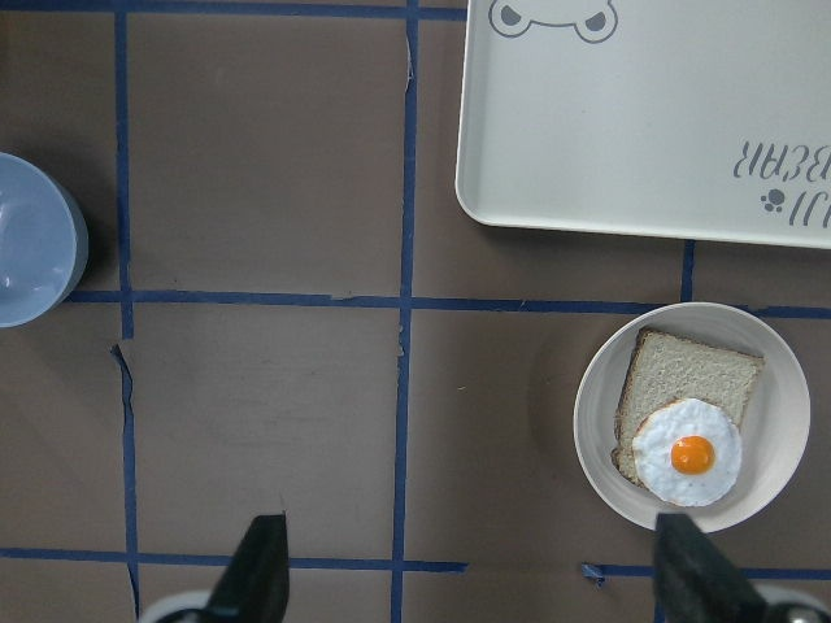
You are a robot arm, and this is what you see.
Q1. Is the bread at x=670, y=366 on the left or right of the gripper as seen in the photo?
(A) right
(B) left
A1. (A) right

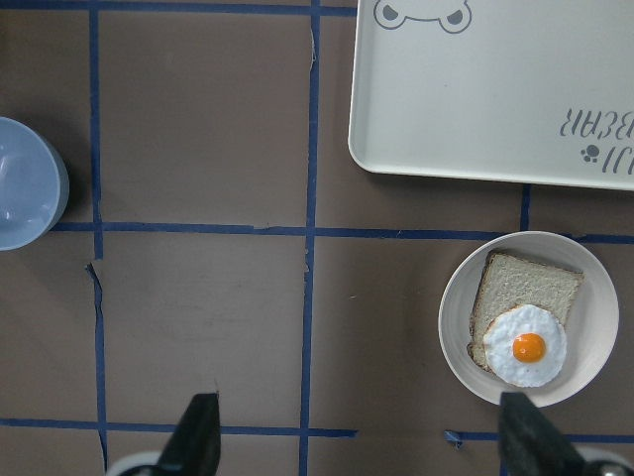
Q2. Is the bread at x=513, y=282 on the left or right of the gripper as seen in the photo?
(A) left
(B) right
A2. (B) right

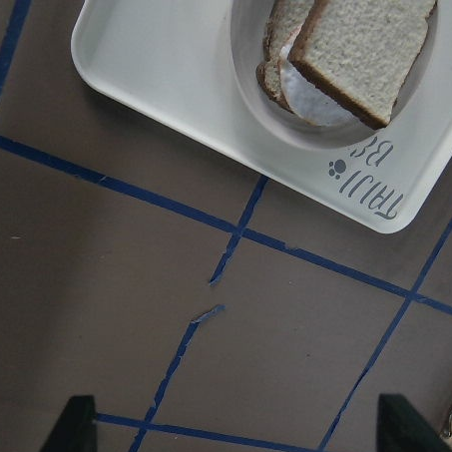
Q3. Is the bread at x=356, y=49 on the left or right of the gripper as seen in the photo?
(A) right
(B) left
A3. (A) right

